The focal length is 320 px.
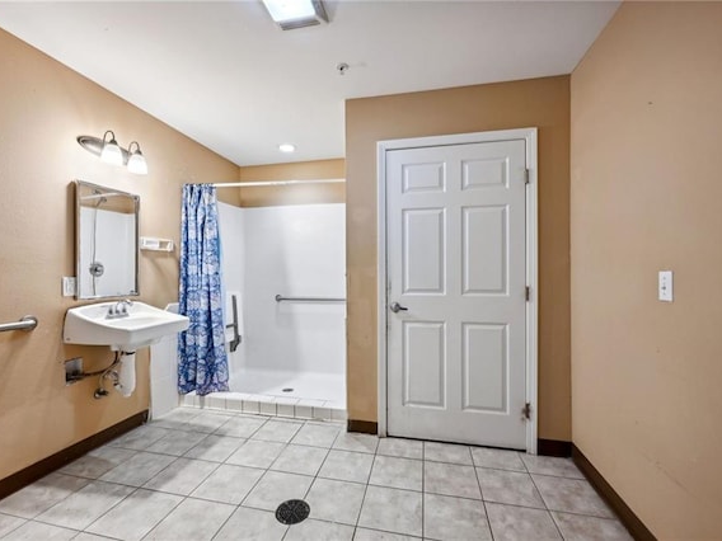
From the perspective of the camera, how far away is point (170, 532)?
4.43ft

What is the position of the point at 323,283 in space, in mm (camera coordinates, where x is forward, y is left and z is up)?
(3449, 408, -144)

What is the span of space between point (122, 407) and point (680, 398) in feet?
9.84

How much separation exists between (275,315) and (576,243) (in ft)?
9.25

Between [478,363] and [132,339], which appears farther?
[478,363]

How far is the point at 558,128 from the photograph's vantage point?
2005mm

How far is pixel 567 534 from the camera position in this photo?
4.60 ft

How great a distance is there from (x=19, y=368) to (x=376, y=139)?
2402mm

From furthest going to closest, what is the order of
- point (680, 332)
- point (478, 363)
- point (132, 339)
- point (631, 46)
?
point (478, 363) → point (132, 339) → point (631, 46) → point (680, 332)

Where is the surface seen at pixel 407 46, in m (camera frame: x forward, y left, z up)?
(1.71, -0.24, 1.18)

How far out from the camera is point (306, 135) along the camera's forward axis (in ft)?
9.21

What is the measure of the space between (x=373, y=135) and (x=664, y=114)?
147 cm

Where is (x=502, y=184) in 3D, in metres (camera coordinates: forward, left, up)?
(2.06, -0.88, 0.54)

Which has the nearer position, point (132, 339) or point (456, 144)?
point (132, 339)

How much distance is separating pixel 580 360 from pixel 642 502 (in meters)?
0.69

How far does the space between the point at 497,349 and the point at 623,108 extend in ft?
4.57

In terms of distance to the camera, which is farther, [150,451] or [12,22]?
[150,451]

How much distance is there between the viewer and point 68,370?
1.84 m

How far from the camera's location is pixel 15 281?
5.19ft

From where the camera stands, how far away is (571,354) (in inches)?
78.1

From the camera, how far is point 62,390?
1802mm

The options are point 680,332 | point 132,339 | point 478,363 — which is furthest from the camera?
point 478,363

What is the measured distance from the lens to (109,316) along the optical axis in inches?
77.7
